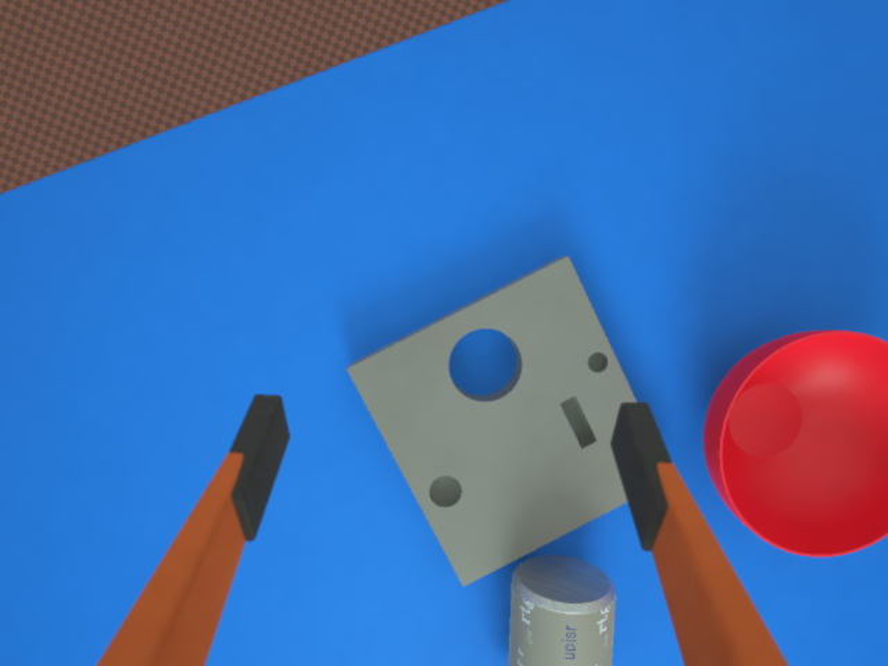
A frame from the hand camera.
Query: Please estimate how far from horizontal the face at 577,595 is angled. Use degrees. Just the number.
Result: 90
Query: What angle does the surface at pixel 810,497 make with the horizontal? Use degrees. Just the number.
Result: 49
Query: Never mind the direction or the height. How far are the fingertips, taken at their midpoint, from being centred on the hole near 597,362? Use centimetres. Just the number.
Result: 13.0
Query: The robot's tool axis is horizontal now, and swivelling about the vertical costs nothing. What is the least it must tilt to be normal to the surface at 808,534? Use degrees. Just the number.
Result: 16
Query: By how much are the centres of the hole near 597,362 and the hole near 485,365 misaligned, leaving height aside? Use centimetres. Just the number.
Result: 8.3
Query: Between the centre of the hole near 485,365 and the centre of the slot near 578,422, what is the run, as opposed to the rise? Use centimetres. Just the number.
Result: 8.2
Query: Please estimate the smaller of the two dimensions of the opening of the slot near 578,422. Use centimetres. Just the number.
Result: 1.3
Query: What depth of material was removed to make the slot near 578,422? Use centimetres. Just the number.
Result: 1.5
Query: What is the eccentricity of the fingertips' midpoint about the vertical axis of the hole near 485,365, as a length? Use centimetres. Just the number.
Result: 5.2
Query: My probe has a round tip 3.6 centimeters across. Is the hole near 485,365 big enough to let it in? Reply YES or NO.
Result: YES
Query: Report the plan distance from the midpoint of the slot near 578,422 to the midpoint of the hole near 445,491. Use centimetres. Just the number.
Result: 11.1
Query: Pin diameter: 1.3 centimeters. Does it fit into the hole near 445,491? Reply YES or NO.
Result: YES
